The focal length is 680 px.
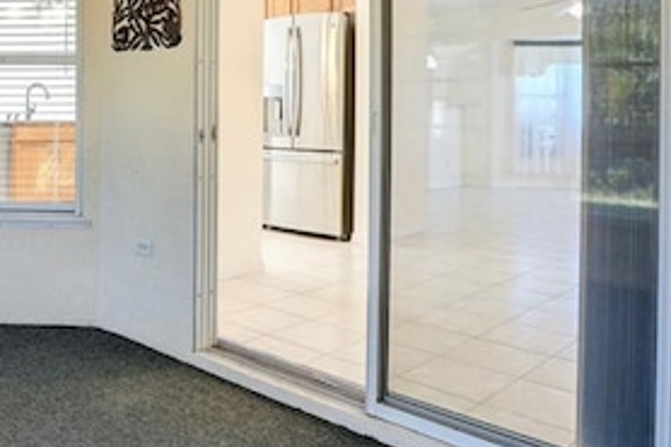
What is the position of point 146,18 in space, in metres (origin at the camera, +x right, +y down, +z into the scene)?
(-0.95, -1.03, 3.24)

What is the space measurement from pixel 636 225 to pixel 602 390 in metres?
0.53

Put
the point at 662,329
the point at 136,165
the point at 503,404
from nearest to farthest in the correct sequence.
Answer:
the point at 662,329
the point at 503,404
the point at 136,165

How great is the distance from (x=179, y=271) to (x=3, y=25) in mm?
1716

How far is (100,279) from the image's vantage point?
3.67 m

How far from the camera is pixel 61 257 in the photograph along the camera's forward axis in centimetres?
363

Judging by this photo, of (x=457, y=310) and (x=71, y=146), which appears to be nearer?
(x=457, y=310)

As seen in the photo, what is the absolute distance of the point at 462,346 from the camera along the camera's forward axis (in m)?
2.80

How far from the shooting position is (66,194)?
364 centimetres

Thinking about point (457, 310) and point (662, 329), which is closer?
point (662, 329)

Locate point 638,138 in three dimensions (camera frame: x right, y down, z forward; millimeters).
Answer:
(865, -271, 2238)

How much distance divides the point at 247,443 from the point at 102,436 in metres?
0.53

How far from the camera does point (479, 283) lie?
2.83 m

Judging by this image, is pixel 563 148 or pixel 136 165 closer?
pixel 563 148

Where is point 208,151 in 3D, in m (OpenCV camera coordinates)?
(-0.61, -0.35, 3.21)

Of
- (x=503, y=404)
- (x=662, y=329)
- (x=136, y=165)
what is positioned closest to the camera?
(x=662, y=329)

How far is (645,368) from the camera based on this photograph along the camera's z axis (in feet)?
7.67

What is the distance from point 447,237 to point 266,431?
1013mm

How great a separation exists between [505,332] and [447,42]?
1.07 metres

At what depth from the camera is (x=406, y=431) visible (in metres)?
2.71

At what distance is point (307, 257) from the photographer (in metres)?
5.59

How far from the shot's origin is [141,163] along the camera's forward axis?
3.40 m

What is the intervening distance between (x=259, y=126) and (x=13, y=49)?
183 centimetres
